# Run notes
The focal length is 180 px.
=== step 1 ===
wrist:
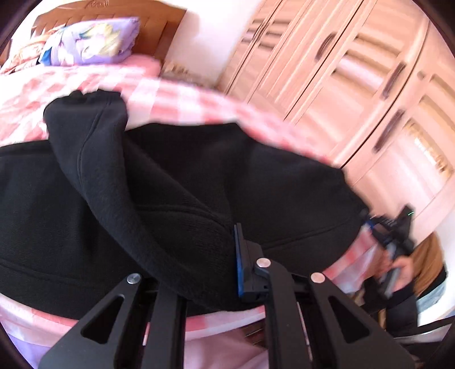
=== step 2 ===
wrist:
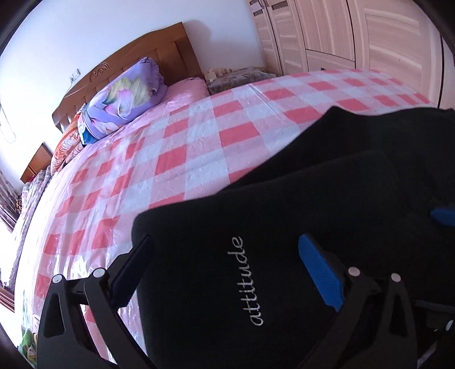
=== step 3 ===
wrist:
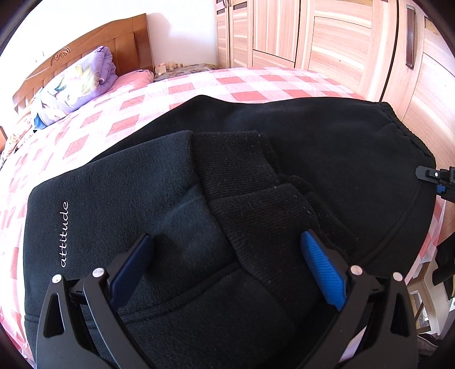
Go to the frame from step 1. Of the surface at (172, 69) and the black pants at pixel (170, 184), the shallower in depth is the black pants at pixel (170, 184).
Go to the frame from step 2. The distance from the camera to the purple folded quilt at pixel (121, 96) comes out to 820 millimetres.
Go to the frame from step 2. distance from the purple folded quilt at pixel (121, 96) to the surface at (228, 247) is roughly 1120 millimetres
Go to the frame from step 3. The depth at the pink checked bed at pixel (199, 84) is 328 millimetres.
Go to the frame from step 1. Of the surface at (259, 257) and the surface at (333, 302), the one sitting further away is the surface at (259, 257).
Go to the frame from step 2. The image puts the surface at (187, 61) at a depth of 1200 millimetres.
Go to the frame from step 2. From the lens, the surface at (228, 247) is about 111 millimetres away.
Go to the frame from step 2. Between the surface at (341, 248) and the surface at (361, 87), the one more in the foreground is the surface at (341, 248).
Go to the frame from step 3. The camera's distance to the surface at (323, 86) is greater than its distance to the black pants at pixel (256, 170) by 224 millimetres.
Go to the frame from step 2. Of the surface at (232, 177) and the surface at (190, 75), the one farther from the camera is the surface at (190, 75).
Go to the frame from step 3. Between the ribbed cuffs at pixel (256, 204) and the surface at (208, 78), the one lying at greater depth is the surface at (208, 78).
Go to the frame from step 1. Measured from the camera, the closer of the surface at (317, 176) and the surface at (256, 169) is the surface at (256, 169).
